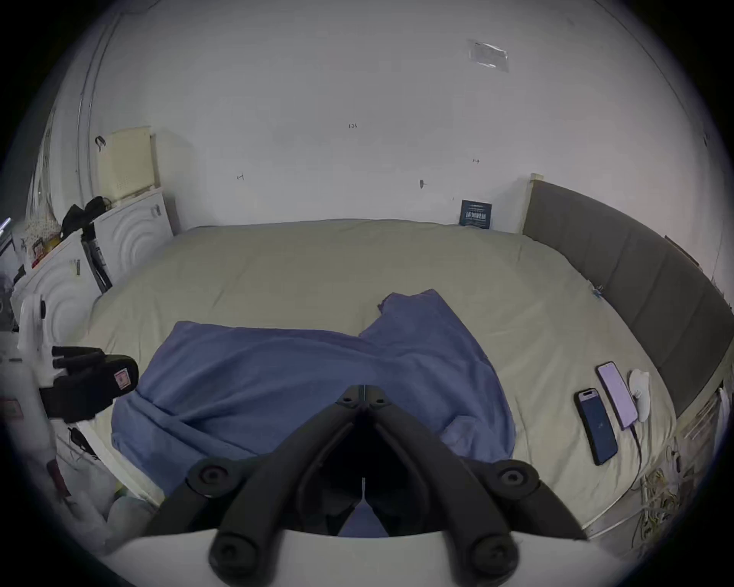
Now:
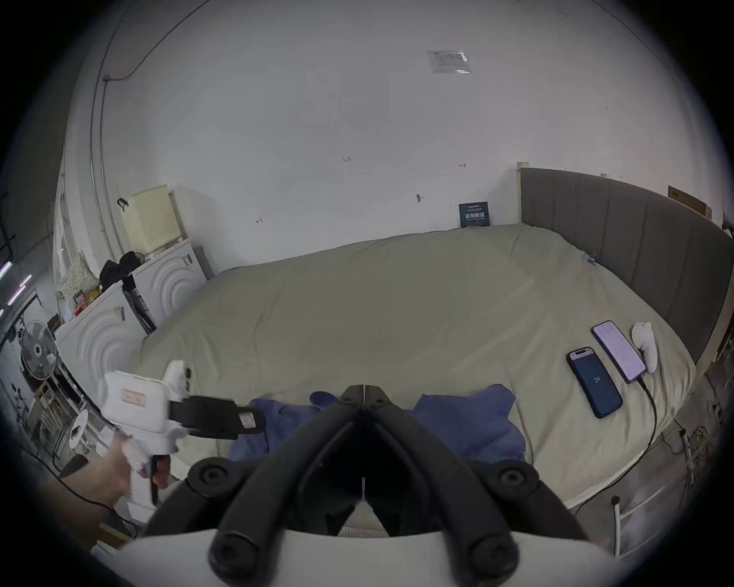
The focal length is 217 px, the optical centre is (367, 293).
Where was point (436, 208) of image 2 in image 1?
[438, 200]
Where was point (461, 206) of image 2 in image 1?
[464, 203]
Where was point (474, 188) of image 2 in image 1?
[481, 188]
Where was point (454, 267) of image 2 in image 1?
[457, 268]
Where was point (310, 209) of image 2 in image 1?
[300, 173]
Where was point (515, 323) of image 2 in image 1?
[526, 351]
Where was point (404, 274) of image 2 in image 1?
[400, 265]
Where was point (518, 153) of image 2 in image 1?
[534, 164]
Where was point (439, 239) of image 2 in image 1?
[438, 232]
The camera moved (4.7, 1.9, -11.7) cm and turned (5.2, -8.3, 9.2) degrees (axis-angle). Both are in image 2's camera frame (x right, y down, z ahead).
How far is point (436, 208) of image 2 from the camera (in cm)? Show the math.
Match in image 1: (438, 200)
Lens distortion: too large to triangulate
Estimated depth ≈ 109.5 cm
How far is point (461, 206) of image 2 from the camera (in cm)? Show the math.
Match in image 1: (464, 203)
Lens distortion: too large to triangulate
Estimated depth ≈ 107.0 cm
